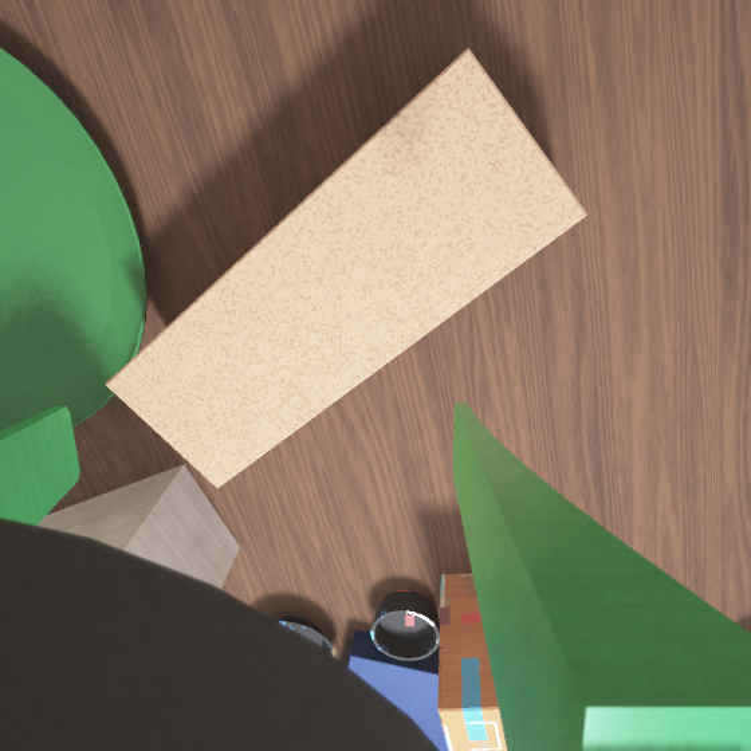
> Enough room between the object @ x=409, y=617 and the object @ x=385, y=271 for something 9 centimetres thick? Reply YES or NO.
YES
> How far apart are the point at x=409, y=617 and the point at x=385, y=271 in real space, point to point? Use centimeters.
about 23 centimetres
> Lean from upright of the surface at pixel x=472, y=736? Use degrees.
about 90 degrees
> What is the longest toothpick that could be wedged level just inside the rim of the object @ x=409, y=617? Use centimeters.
about 3 centimetres
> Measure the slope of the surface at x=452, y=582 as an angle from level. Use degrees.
about 90 degrees
